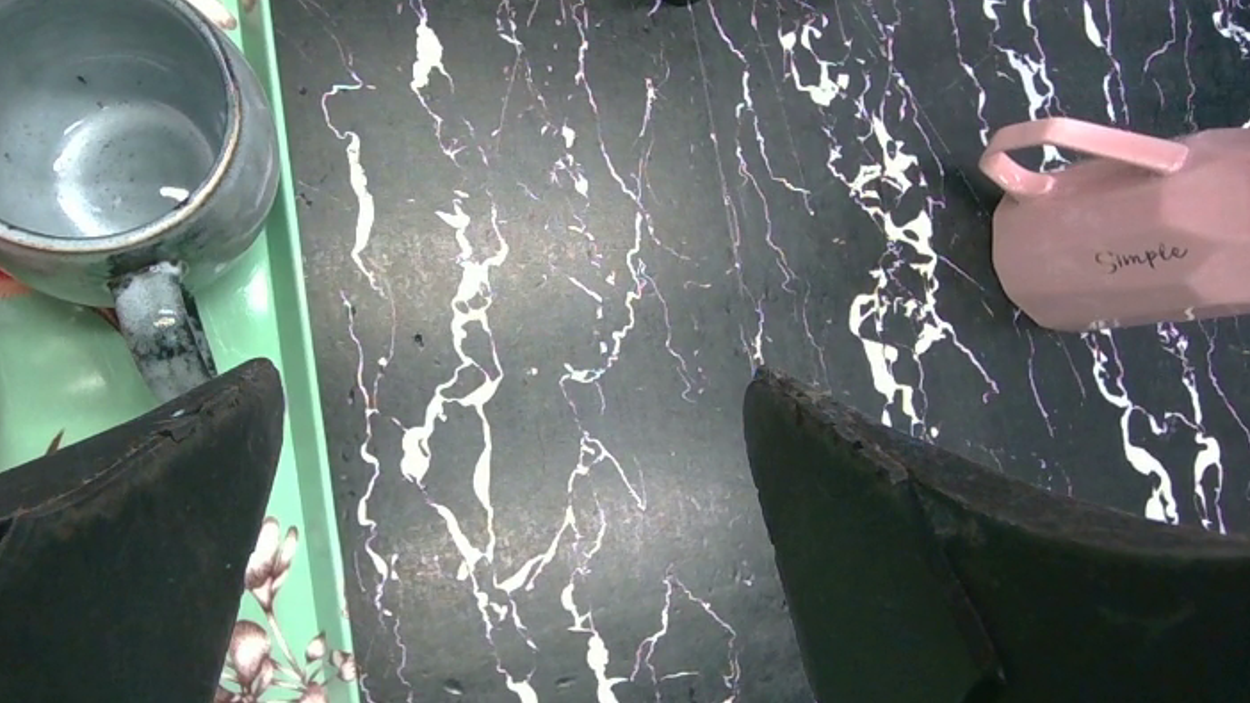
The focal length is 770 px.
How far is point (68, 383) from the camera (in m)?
0.27
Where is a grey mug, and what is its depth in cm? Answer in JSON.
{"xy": [95, 150], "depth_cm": 27.3}
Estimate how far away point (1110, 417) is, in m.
0.39
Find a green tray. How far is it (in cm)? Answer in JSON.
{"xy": [41, 346], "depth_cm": 26.7}
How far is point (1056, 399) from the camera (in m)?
0.38
